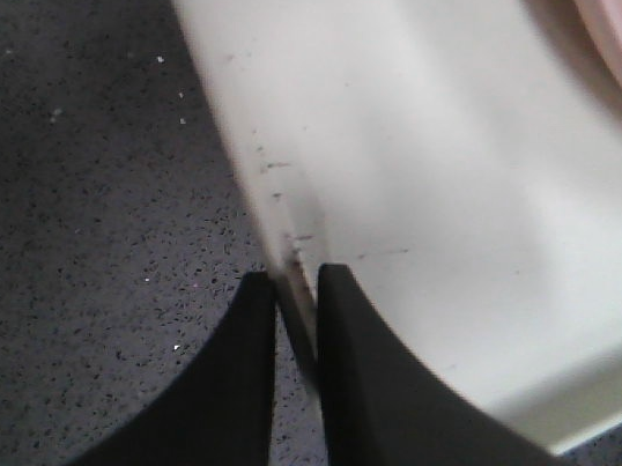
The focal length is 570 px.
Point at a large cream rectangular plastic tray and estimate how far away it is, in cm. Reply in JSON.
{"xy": [430, 131], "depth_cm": 14.0}
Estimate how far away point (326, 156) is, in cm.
13.9
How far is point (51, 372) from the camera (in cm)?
25.8
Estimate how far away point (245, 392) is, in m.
0.073
